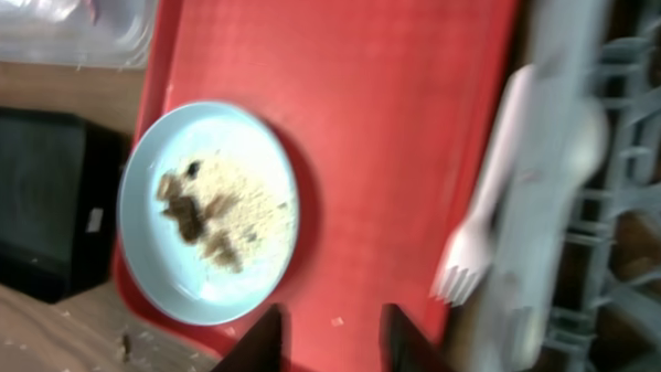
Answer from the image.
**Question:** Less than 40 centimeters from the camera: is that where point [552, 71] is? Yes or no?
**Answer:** yes

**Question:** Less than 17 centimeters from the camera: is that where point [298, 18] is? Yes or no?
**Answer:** no

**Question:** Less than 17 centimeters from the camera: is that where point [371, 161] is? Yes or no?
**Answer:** no

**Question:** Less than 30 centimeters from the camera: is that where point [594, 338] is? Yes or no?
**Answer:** yes

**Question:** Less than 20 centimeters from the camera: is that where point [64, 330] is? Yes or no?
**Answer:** no

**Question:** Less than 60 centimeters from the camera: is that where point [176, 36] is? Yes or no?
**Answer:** yes

